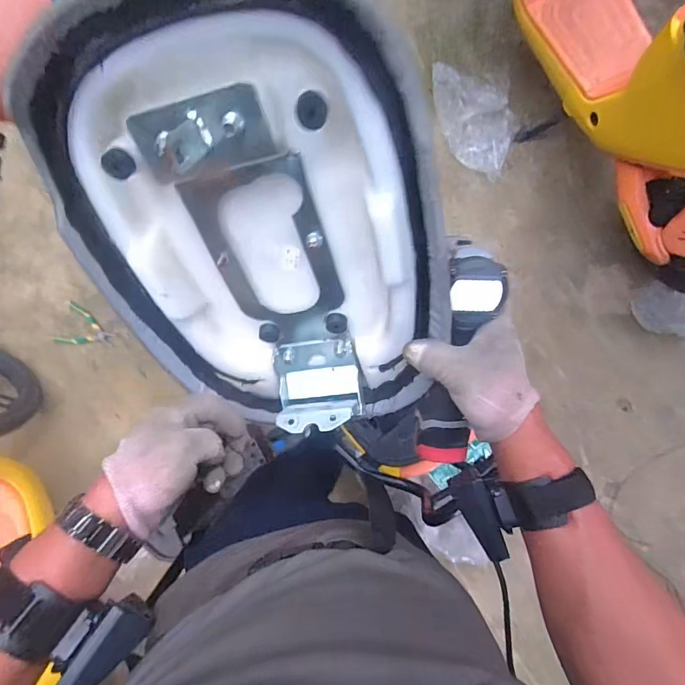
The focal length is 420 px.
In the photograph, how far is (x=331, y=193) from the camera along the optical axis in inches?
12.36

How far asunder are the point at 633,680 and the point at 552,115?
1557mm

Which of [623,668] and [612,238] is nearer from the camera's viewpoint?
[623,668]

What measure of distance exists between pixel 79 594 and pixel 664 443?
60.48 inches

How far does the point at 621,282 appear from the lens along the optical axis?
4.471 ft

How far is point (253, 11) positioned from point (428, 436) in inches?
14.05

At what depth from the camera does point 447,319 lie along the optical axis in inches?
13.06

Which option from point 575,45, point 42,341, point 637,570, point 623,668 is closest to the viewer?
point 623,668

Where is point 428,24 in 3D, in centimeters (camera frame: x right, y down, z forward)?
(28.1, -104.0, 137.5)

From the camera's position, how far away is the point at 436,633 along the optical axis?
25.5 cm

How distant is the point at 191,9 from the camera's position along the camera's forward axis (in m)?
0.230

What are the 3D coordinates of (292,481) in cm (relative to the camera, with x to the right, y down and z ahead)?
(-8.7, 24.0, 72.5)

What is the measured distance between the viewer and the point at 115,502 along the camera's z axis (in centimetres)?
30.0

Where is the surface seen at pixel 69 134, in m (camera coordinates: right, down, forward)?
(-0.184, -0.140, 0.283)

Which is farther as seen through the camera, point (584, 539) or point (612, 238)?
point (612, 238)

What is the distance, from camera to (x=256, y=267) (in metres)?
0.363

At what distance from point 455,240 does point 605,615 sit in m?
0.293

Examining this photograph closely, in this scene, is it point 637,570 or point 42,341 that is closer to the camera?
point 637,570

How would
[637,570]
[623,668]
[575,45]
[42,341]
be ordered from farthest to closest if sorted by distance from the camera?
[42,341]
[575,45]
[637,570]
[623,668]

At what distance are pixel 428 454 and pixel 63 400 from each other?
4.105 ft

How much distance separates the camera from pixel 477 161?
1372 millimetres

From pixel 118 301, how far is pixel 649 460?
59.56 inches

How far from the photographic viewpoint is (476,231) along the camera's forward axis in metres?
1.369
